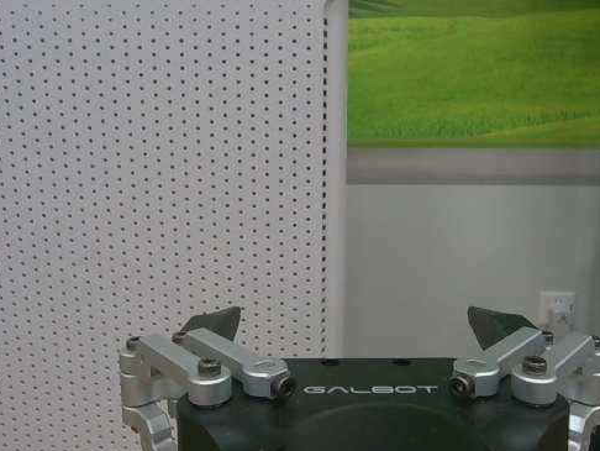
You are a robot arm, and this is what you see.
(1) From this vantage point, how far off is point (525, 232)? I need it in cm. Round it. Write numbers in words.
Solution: one hundred eleven centimetres
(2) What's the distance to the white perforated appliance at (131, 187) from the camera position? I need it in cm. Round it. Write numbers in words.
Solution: sixty-two centimetres
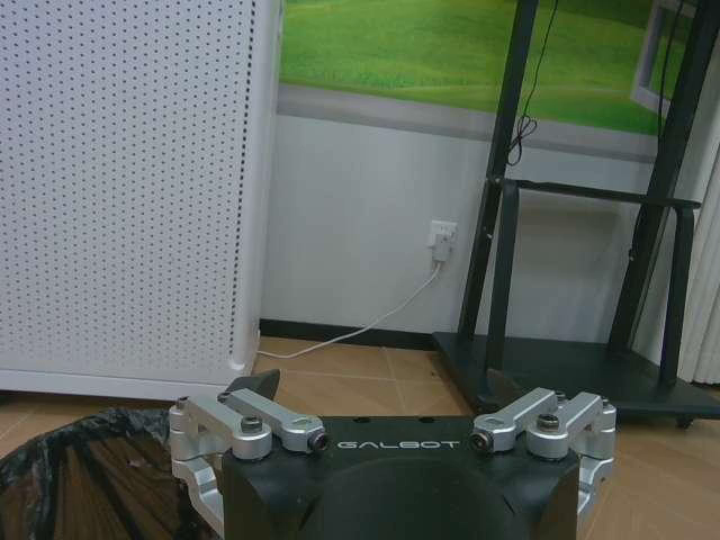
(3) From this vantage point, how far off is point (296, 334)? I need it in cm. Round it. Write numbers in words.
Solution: one hundred forty-four centimetres
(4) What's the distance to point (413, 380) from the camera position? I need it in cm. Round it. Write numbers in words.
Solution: one hundred twenty-six centimetres
